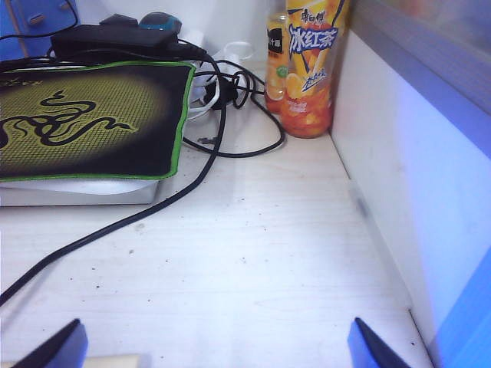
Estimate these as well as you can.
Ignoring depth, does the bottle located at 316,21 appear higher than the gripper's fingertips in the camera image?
yes
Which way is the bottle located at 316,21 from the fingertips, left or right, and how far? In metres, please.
0.070 m right
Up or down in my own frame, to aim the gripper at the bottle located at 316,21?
up
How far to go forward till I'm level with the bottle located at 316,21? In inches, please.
13.2 in
